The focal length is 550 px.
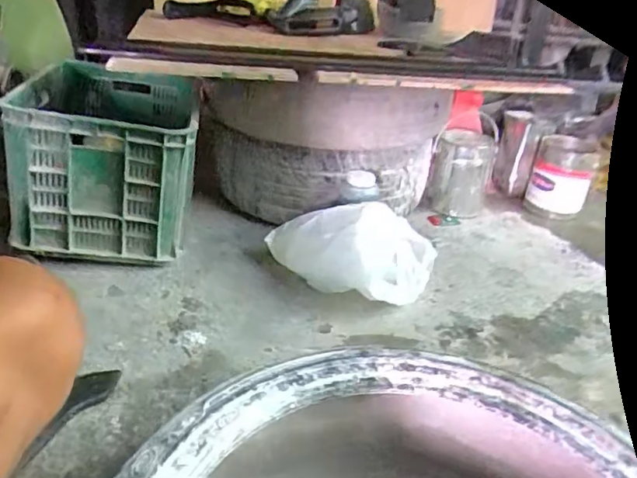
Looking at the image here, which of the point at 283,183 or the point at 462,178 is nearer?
the point at 283,183

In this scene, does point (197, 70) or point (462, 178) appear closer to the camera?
point (197, 70)

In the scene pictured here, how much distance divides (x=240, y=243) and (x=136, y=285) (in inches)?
11.50

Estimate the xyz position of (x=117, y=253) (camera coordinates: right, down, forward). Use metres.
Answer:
(-0.408, 0.029, 1.118)

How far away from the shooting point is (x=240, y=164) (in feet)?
4.324

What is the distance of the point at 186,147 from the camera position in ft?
3.367

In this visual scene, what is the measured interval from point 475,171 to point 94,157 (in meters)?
0.923

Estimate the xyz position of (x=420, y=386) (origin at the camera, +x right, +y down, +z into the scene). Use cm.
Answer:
(11.5, 16.6, 61.8)

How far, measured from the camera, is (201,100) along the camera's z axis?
1.392m

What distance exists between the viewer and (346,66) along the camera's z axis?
1.101m

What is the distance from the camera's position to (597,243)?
138.7 cm

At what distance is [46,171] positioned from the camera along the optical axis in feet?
3.286

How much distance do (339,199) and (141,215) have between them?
1.379ft

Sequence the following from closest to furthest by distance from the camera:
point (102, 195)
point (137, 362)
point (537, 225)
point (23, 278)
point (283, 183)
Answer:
point (23, 278)
point (137, 362)
point (102, 195)
point (283, 183)
point (537, 225)

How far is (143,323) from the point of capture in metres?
1.006

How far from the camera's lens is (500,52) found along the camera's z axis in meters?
1.344

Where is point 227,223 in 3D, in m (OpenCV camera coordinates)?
(-0.221, -0.037, 1.344)

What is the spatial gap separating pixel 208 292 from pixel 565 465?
700 mm

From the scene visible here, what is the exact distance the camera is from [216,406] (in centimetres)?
54.7

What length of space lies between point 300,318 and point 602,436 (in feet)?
1.945

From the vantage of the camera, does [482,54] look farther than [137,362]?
Yes

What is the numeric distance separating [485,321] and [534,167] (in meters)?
0.631

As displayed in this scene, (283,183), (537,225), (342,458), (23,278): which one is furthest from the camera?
(537,225)
